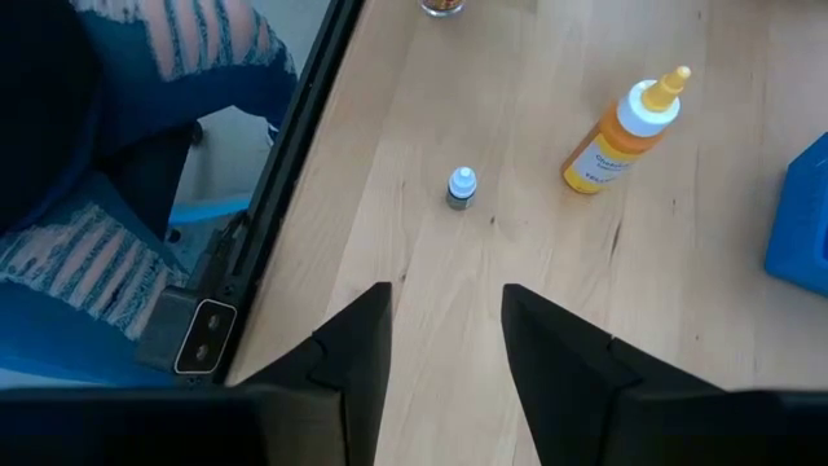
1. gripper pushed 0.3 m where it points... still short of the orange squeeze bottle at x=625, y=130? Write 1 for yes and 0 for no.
0
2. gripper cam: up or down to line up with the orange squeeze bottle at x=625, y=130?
Needs to go up.
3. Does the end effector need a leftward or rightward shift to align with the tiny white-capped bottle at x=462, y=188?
Right.
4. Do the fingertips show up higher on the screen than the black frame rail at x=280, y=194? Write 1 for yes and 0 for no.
0.
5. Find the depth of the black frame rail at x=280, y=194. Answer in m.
Estimated at 0.309 m.
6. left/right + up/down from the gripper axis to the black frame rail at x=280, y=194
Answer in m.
To line the gripper up with the black frame rail at x=280, y=194 in its own frame, it should move 0.108 m left and 0.028 m down.
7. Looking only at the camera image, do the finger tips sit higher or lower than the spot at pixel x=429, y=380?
In the camera image, the finger tips appear higher than the spot at pixel x=429, y=380.
